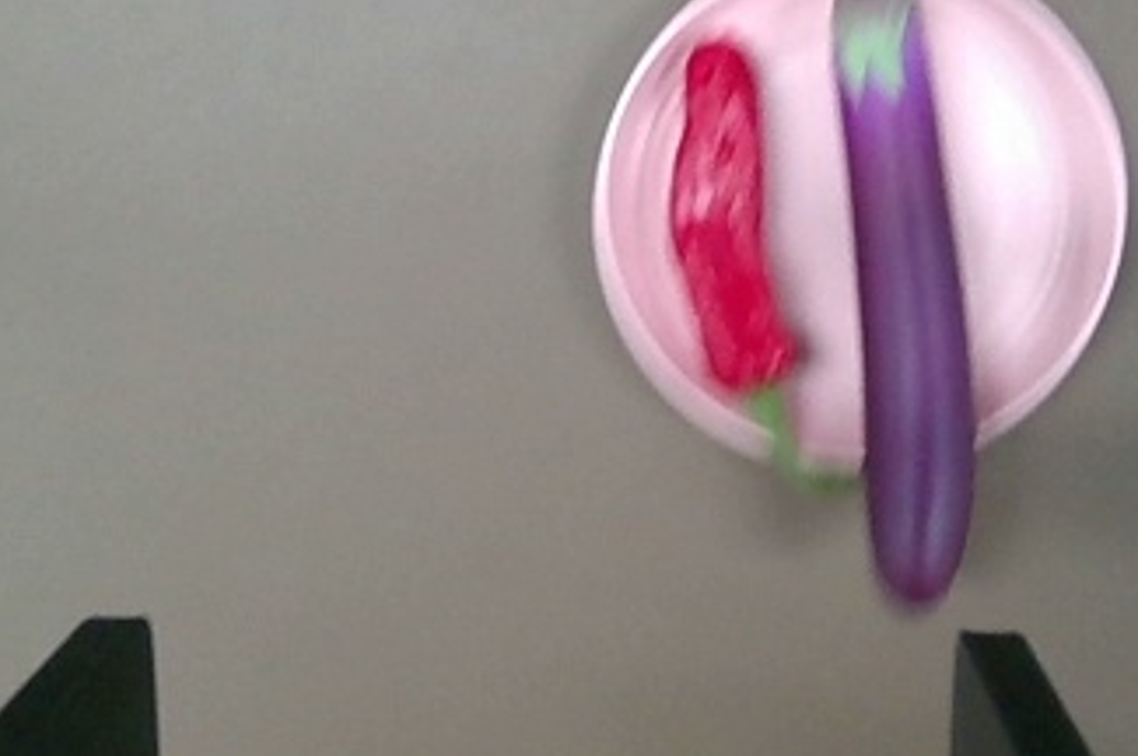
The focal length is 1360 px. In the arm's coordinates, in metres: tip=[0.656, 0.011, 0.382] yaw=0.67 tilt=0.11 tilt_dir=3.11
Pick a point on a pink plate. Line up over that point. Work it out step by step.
Pink plate: at (1031, 131)
Spot straight below the gripper: (694, 335)
Error right in the picture ≈ 0.132 m
Error up in the picture ≈ 0.078 m
Picture right, in the arm's axes = (cos(yaw), sin(yaw)) = (cos(0.67), sin(0.67)) = (0.784, 0.621)
Picture up, in the arm's axes = (-sin(yaw), cos(yaw)) = (-0.621, 0.784)
Move = error right × picture right + error up × picture up = 0.132 × (0.784, 0.621) + 0.078 × (-0.621, 0.784) = (0.055, 0.143) m
Target = tip + move = (0.656, 0.011) + (0.055, 0.143) = (0.711, 0.154) m
Distance to move = √(0.055² + 0.143²) = 0.153 m
Lined up already (within 0.02 m)? 0.153 ≥ 0.02, so no
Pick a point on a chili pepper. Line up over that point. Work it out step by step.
Chili pepper: at (751, 348)
Spot straight below the gripper: (694, 335)
Error right in the picture ≈ 0.022 m
Error up in the picture ≈ -0.002 m
Picture right, in the arm's axes = (cos(yaw), sin(yaw)) = (cos(0.67), sin(0.67)) = (0.784, 0.621)
Picture up, in the arm's axes = (-sin(yaw), cos(yaw)) = (-0.621, 0.784)
Move = error right × picture right + error up × picture up = 0.022 × (0.784, 0.621) + (-0.002) × (-0.621, 0.784) = (0.018, 0.012) m
Target = tip + move = (0.656, 0.011) + (0.018, 0.012) = (0.674, 0.023) m
Distance to move = √(0.018² + 0.012²) = 0.022 m
Lined up already (within 0.02 m)? 0.022 ≥ 0.02, so no
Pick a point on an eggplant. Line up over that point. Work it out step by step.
Eggplant: at (922, 428)
Spot straight below the gripper: (694, 335)
Error right in the picture ≈ 0.081 m
Error up in the picture ≈ -0.028 m
Picture right, in the arm's axes = (cos(yaw), sin(yaw)) = (cos(0.67), sin(0.67)) = (0.784, 0.621)
Picture up, in the arm's axes = (-sin(yaw), cos(yaw)) = (-0.621, 0.784)
Move = error right × picture right + error up × picture up = 0.081 × (0.784, 0.621) + (-0.028) × (-0.621, 0.784) = (0.081, 0.028) m
Target = tip + move = (0.656, 0.011) + (0.081, 0.028) = (0.737, 0.039) m
Distance to move = √(0.081² + 0.028²) = 0.086 m
Lined up already (within 0.02 m)? 0.086 ≥ 0.02, so no
